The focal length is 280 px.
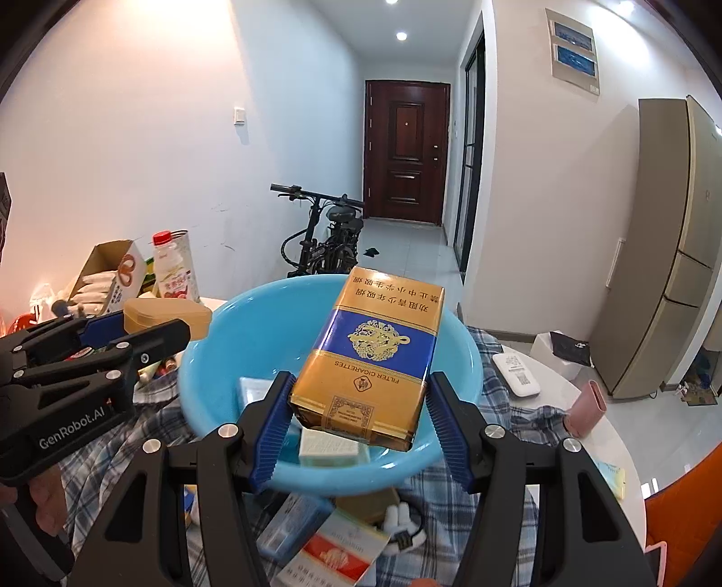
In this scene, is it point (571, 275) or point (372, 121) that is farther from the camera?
point (372, 121)

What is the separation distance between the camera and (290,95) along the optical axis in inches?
56.02

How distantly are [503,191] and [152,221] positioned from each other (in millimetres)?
1574

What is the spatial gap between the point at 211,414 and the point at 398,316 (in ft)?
0.592

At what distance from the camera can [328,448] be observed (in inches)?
8.43

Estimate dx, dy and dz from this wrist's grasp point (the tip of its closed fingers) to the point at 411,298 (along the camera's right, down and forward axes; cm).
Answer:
(2.4, -4.0, 0.8)

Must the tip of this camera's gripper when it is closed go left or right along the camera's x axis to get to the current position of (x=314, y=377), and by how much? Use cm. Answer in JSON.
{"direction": "left", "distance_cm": 2.0}

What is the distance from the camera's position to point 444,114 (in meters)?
3.009

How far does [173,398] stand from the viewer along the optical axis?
28.0 centimetres

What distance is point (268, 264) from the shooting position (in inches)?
66.22

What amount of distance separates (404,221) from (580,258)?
2985mm

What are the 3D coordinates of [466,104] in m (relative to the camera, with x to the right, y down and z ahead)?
(1.124, -2.135, 2.221)

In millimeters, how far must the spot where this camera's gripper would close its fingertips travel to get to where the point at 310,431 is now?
135

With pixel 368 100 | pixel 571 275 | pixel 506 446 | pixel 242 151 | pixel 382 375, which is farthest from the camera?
pixel 368 100

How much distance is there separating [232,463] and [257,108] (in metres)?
1.655

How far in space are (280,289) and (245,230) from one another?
1.182m

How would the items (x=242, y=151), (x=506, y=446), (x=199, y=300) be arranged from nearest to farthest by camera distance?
(x=506, y=446), (x=199, y=300), (x=242, y=151)

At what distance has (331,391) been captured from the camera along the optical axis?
0.346 ft

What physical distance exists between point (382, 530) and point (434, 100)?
4173 millimetres

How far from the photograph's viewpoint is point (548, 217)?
118.4 cm

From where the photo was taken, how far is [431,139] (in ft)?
10.644

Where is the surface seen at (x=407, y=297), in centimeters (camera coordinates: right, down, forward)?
(2.3, -0.4, 13.8)

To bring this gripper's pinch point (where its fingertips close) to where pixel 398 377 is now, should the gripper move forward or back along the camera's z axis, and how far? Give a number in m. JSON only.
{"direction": "back", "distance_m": 0.020}

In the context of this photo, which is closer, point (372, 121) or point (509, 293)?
point (509, 293)

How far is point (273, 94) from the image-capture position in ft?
4.089

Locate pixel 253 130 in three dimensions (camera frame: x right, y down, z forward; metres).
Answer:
(-0.579, -0.946, 1.205)

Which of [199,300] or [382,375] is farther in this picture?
[199,300]
